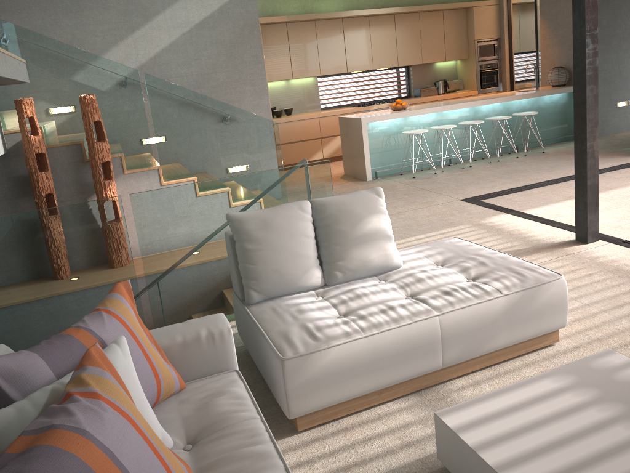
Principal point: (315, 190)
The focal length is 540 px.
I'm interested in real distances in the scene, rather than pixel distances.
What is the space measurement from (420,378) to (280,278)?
876 millimetres

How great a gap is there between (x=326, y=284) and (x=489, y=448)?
54.1 inches

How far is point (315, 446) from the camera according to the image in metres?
2.34

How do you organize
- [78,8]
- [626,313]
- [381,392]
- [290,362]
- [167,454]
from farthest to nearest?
[78,8] > [626,313] > [381,392] > [290,362] > [167,454]

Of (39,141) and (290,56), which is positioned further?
(290,56)

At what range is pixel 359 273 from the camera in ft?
10.1

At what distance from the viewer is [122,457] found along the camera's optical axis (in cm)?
131

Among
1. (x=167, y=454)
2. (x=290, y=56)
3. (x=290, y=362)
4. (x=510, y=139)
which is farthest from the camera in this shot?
(x=290, y=56)

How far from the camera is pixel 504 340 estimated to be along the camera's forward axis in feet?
8.96

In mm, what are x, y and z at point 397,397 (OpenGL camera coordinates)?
(399, -997, -2625)

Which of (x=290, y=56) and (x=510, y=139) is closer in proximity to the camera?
(x=510, y=139)

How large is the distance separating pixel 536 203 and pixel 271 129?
2.91 meters

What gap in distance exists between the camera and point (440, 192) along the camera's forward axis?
6.60 m

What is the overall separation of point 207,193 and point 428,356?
1708 millimetres

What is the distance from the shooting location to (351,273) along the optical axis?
3.07m

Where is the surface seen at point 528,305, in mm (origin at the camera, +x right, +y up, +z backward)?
(1079, -581, -2751)

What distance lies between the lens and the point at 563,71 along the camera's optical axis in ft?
29.7

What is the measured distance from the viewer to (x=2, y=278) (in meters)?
3.13

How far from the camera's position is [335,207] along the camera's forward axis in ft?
10.2

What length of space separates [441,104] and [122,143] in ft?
16.3

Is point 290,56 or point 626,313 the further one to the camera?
point 290,56

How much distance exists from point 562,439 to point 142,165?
14.6ft

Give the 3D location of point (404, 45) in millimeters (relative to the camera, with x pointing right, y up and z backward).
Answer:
(1672, 2715, -10152)
